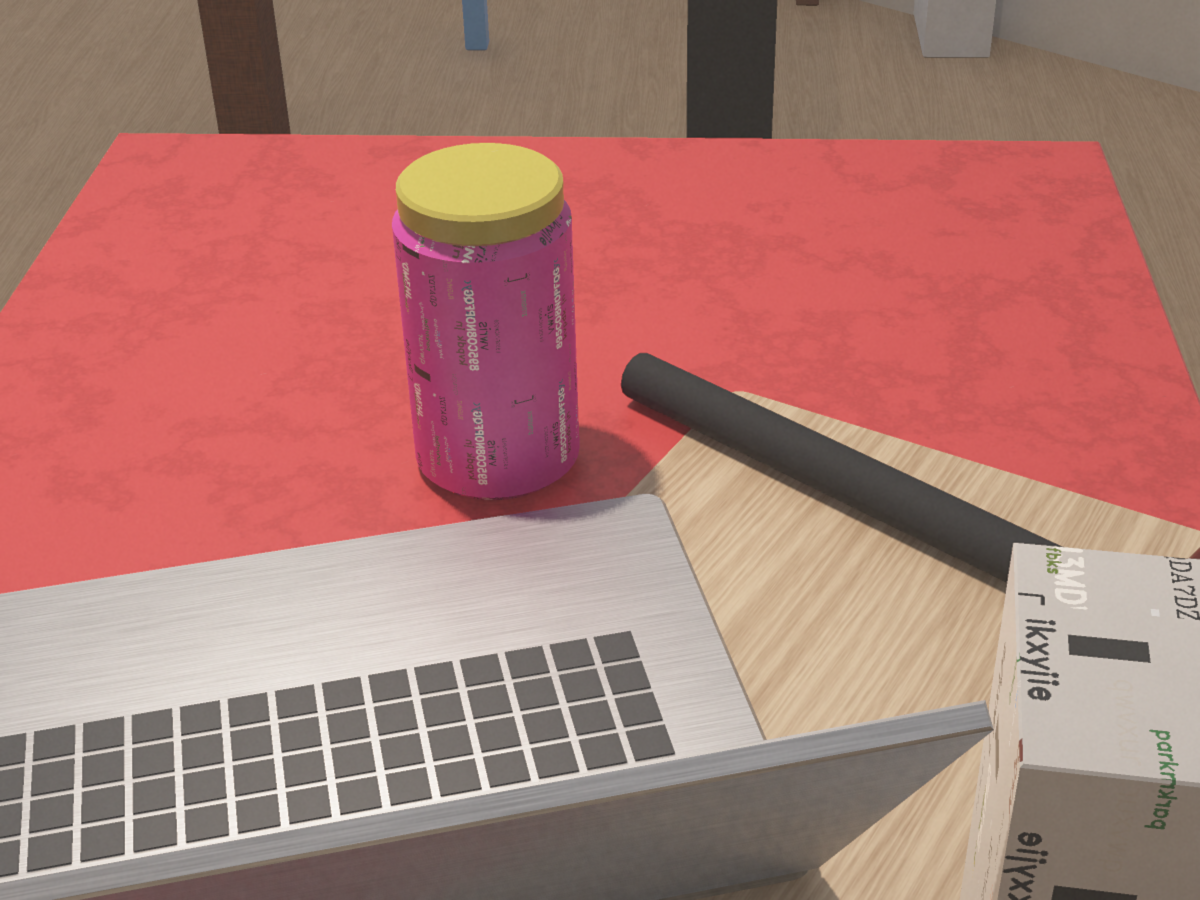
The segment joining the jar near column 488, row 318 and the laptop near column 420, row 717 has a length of 7.1 inches.
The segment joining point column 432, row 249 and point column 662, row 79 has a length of 112.3 inches.
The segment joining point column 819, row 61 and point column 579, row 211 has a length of 103.7 inches.
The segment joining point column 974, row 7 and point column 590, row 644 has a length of 119.8 inches.
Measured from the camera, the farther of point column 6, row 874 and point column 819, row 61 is point column 819, row 61.
